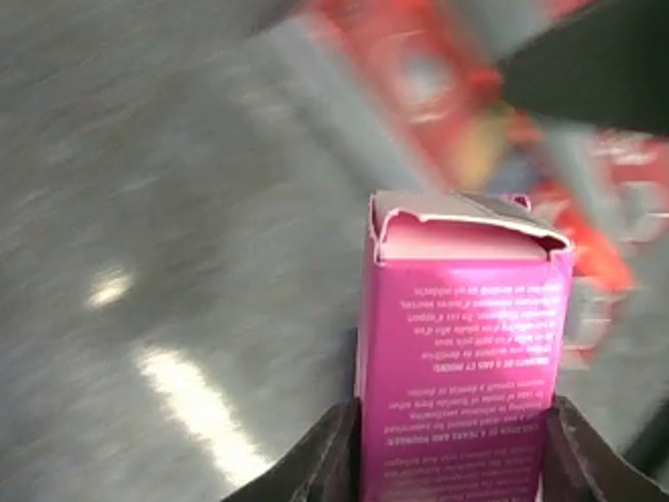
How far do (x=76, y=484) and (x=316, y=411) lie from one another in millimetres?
94

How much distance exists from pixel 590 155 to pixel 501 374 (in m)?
0.270

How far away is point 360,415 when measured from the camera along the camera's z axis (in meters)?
0.127

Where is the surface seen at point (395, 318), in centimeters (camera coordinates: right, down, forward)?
(0.9, 1.0, 12.0)

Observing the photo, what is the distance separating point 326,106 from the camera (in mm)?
325

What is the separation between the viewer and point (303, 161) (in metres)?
0.337

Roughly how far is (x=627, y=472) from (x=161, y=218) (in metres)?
0.236

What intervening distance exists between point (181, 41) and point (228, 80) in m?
0.021

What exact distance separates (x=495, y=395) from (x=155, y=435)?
0.656ft

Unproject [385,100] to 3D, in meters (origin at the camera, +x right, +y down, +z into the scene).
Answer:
(0.020, -0.057, 0.312)

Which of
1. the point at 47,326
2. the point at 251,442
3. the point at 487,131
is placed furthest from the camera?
the point at 487,131

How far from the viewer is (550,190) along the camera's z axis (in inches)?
13.86

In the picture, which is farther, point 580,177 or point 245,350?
point 580,177

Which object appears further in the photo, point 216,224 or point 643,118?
point 216,224

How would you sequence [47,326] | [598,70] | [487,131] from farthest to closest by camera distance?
1. [487,131]
2. [47,326]
3. [598,70]

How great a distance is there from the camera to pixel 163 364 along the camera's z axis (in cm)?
30.1

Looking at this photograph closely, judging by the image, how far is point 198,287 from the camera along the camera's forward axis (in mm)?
310

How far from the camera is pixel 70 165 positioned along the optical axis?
29.3 cm

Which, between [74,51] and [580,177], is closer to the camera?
[74,51]

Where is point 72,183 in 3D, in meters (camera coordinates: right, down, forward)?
(-0.088, -0.022, 0.293)

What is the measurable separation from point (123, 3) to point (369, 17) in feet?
0.289

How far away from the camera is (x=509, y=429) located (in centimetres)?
12.6

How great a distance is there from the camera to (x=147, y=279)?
0.302m
